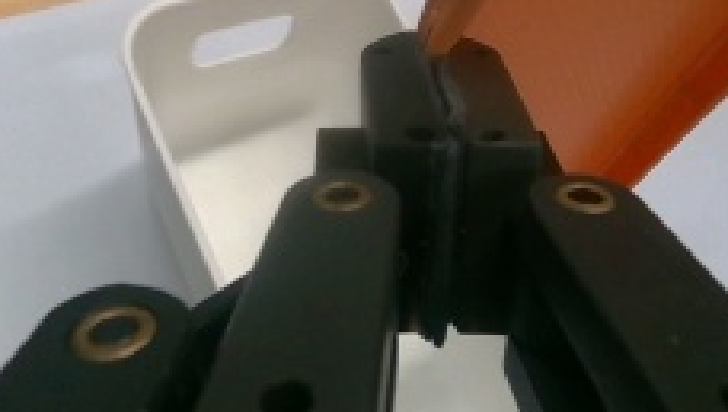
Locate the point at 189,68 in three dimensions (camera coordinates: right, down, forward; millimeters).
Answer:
(-65, -51, 257)

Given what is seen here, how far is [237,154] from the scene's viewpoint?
1.017 feet

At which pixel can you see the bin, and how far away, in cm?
(244,113), 30.6 cm

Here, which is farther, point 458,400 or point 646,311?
point 458,400

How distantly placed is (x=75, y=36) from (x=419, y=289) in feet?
0.900

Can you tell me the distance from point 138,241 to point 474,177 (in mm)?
227

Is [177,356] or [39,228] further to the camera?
[39,228]

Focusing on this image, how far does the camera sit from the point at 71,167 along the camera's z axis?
29.1cm

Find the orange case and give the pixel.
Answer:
[659, 11]

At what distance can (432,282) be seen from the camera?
0.305 feet

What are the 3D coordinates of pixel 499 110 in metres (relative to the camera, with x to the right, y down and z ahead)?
(0.019, -0.013, 0.095)

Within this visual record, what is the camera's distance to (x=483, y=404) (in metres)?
0.293

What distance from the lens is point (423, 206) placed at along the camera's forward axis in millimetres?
90

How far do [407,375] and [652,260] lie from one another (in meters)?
0.232

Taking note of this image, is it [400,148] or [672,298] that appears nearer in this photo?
[672,298]

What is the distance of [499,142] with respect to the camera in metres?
0.086

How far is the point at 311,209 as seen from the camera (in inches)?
3.11

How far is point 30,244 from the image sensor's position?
0.276 meters

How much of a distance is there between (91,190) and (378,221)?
0.793 feet
